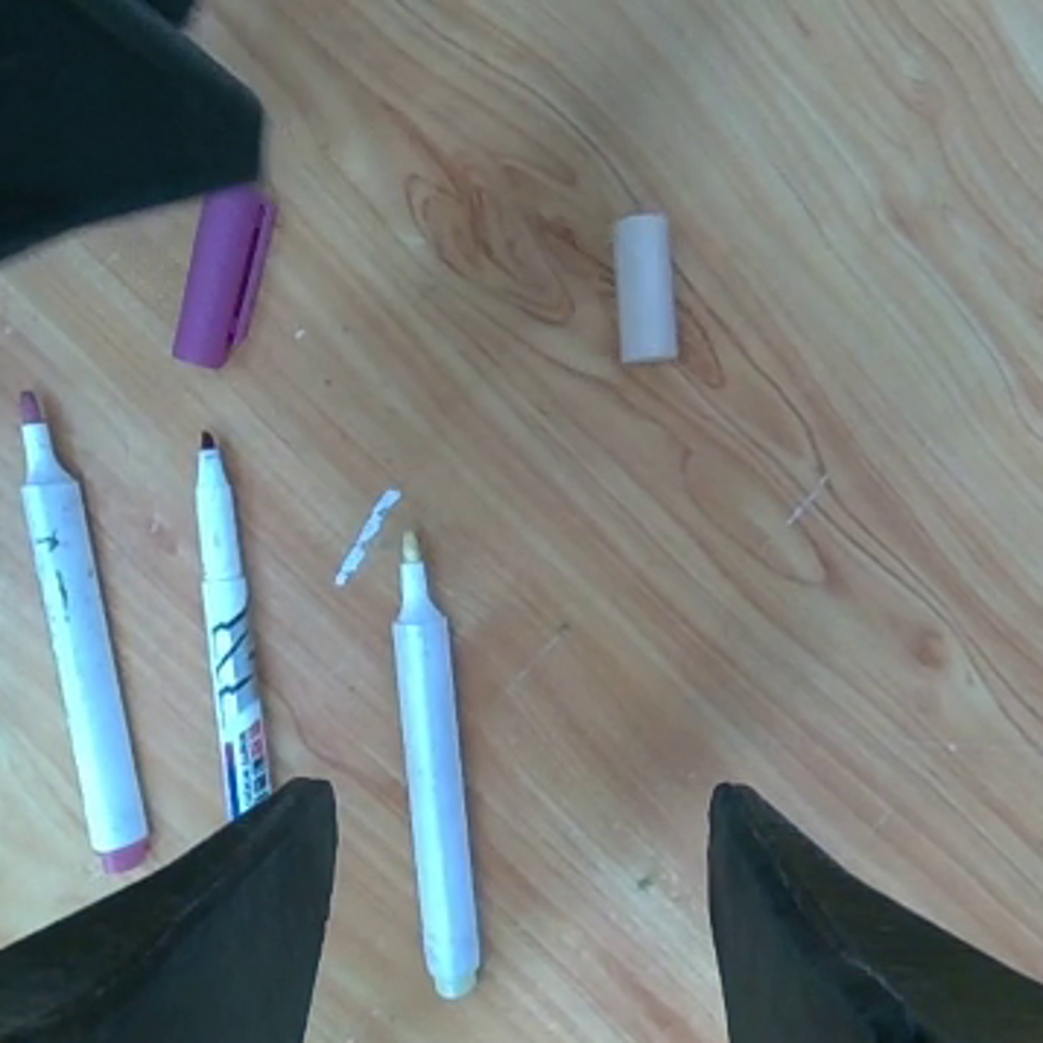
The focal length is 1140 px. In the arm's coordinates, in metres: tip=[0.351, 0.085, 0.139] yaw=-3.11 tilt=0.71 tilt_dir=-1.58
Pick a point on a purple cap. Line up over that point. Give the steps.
Purple cap: at (208, 328)
Where the gripper would land: (523, 663)
Gap right in the picture ≈ -0.069 m
Gap up in the picture ≈ 0.076 m
Picture right, in the arm's axes = (cos(yaw), sin(yaw)) = (cos(-3.11), sin(-3.11)) = (-1.000, -0.032)
Picture up, in the arm's axes = (-sin(yaw), cos(yaw)) = (0.032, -1.000)
Move = gap right · picture right + gap up · picture up = -0.069 · (-1.000, -0.032) + 0.076 · (0.032, -1.000) = (0.071, -0.074) m
Target = tip + move = (0.351, 0.085) + (0.071, -0.074) = (0.422, 0.011) m
Length of the move = √(0.071² + (-0.074)²) = 0.103 m
Lined up already (within 0.02 m)? 0.103 ≥ 0.02, so no
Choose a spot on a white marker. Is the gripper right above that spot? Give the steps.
White marker: at (422, 641)
Where the gripper would land: (523, 663)
Gap right in the picture ≈ -0.023 m
Gap up in the picture ≈ 0.007 m
Picture right, in the arm's axes = (cos(yaw), sin(yaw)) = (cos(-3.11), sin(-3.11)) = (-1.000, -0.032)
Picture up, in the arm's axes = (-sin(yaw), cos(yaw)) = (0.032, -1.000)
Move = gap right · picture right + gap up · picture up = -0.023 · (-1.000, -0.032) + 0.007 · (0.032, -1.000) = (0.023, -0.006) m
Target = tip + move = (0.351, 0.085) + (0.023, -0.006) = (0.374, 0.079) m
Length of the move = √(0.023² + (-0.006)²) = 0.024 m
Lined up (within 0.02 m)? 0.024 ≥ 0.02, so no
